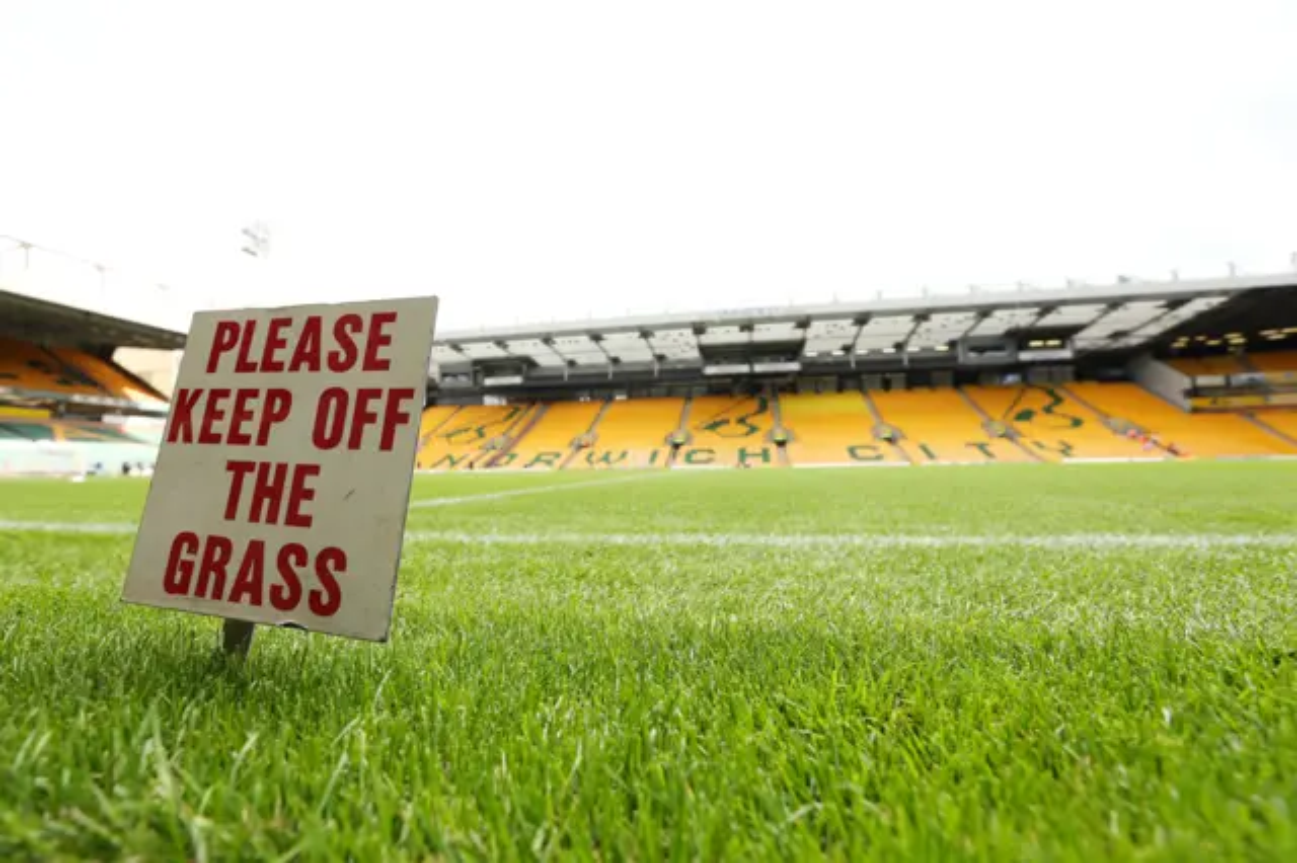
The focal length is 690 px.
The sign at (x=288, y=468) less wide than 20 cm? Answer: No.
